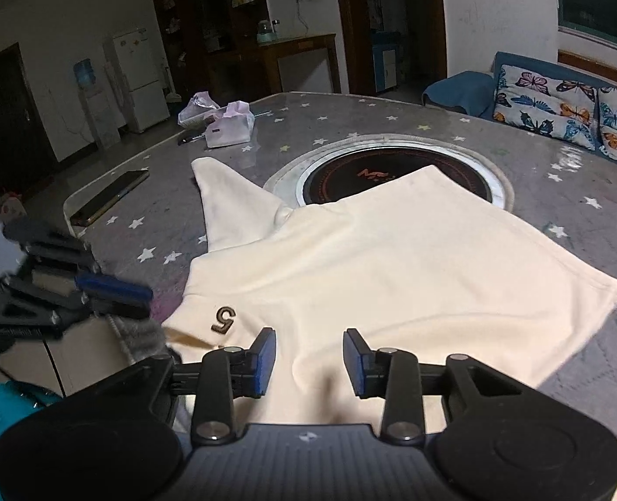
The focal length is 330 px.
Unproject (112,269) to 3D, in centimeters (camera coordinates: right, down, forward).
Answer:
(-23.1, 2.2, 33.3)

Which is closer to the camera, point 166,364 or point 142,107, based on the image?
point 166,364

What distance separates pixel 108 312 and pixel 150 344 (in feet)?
0.210

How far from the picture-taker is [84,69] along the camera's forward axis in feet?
9.648

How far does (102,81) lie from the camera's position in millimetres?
3210

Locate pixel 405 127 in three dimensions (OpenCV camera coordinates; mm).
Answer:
(177, -224, 542)

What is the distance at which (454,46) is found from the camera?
5.605ft

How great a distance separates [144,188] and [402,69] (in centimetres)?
372.6

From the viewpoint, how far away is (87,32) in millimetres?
2753

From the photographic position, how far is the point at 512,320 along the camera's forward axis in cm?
19.7

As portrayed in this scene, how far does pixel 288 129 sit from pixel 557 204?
0.483 metres

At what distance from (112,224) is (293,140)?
1.095ft

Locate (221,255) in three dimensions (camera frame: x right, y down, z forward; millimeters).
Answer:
(-77, 5, 280)

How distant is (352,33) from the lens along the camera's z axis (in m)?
2.176

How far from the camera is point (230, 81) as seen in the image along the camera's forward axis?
3050mm

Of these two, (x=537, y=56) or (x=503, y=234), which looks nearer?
(x=503, y=234)

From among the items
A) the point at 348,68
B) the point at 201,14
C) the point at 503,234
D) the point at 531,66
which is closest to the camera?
the point at 503,234

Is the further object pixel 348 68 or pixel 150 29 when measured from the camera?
pixel 150 29

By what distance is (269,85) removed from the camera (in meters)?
2.144

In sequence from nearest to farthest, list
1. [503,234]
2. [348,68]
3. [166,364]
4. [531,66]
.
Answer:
[166,364]
[503,234]
[531,66]
[348,68]

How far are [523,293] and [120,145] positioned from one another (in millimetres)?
4409

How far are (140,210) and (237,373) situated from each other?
42.9 cm

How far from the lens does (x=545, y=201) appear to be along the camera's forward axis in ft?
1.050
